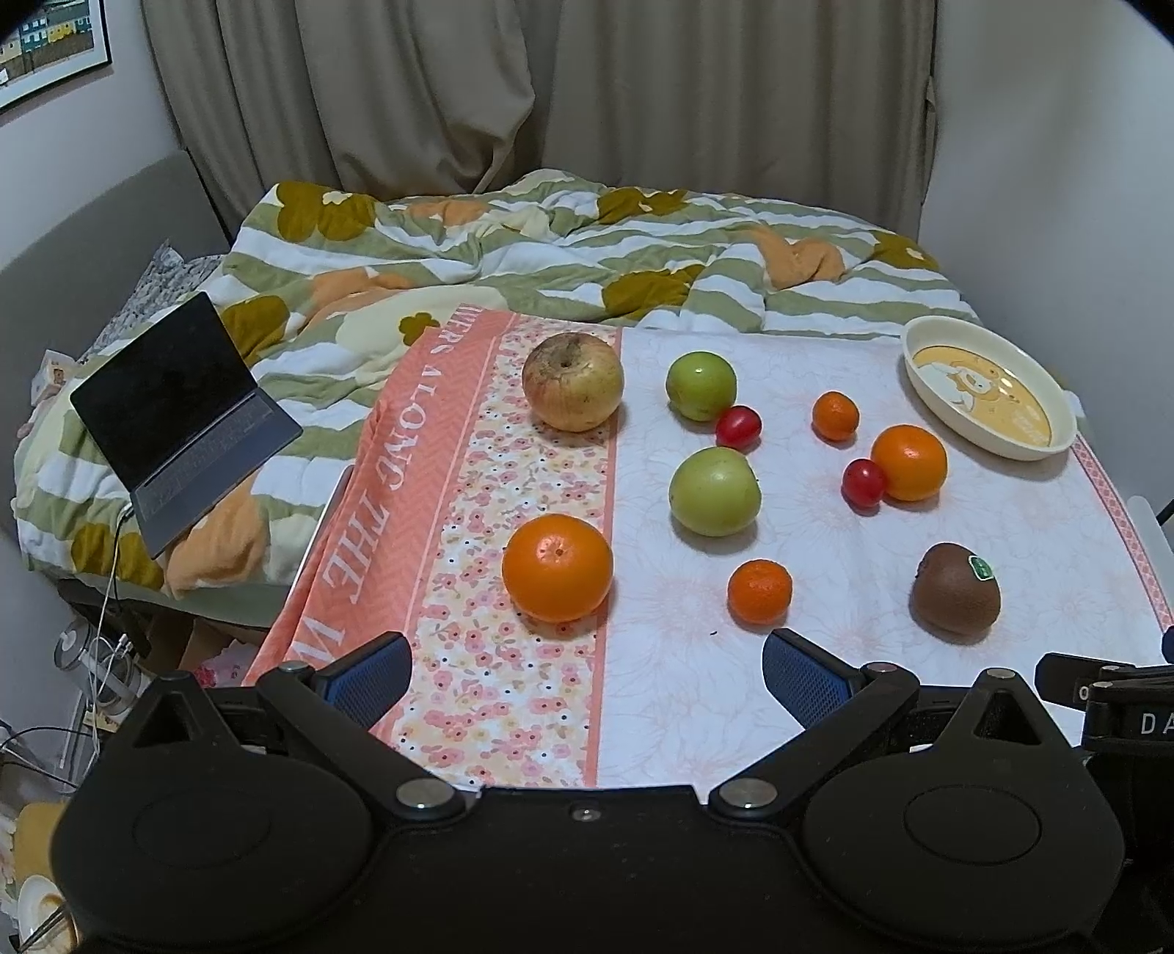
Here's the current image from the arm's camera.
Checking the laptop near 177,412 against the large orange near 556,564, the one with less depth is the large orange.
